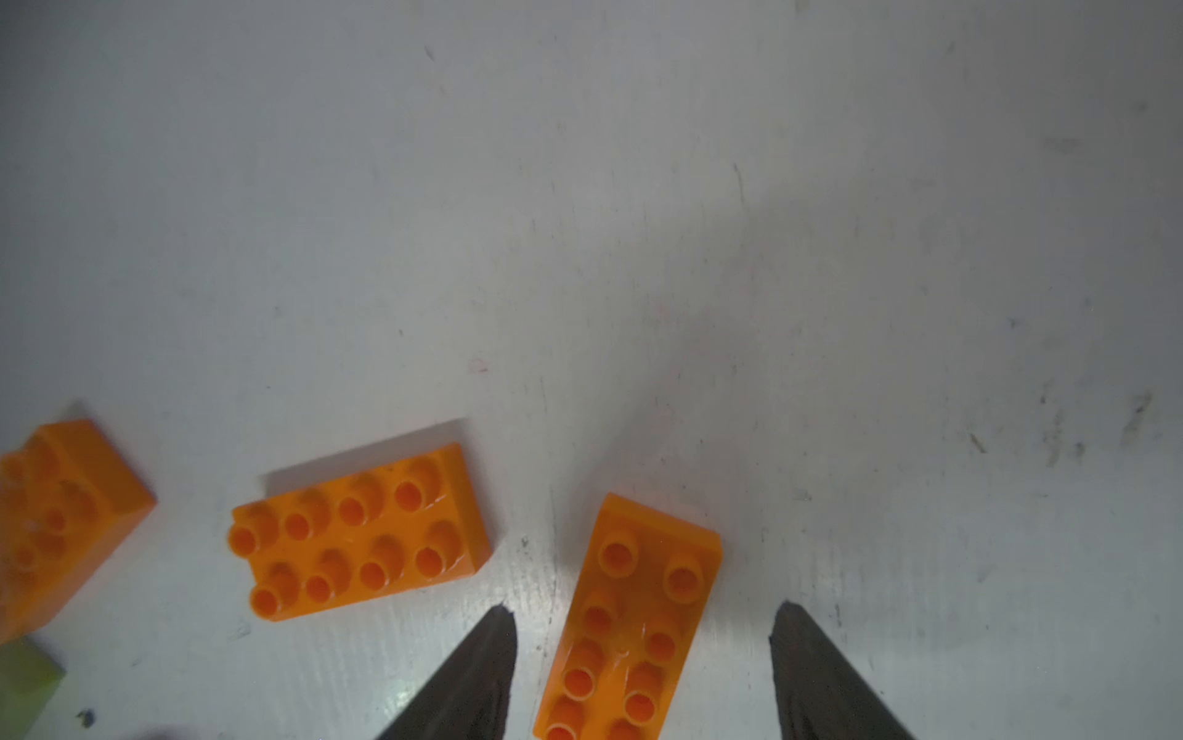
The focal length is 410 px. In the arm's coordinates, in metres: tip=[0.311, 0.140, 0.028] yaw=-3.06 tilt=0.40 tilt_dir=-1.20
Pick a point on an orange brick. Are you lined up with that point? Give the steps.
Orange brick: at (631, 621)
Spot straight below the gripper: (622, 612)
Gap right in the picture ≈ 0.002 m
Gap up in the picture ≈ -0.002 m
Picture right, in the arm's axes = (cos(yaw), sin(yaw)) = (cos(-3.06), sin(-3.06)) = (-0.997, -0.082)
Picture up, in the arm's axes = (-sin(yaw), cos(yaw)) = (0.082, -0.997)
Move = gap right × picture right + gap up × picture up = 0.002 × (-0.997, -0.082) + (-0.002) × (0.082, -0.997) = (-0.002, 0.002) m
New position = tip + move = (0.311, 0.140) + (-0.002, 0.002) = (0.309, 0.142) m
Length of the move = √((-0.002)² + 0.002²) = 0.003 m
Lined up (within 0.02 m)? 0.003 < 0.02, so yes
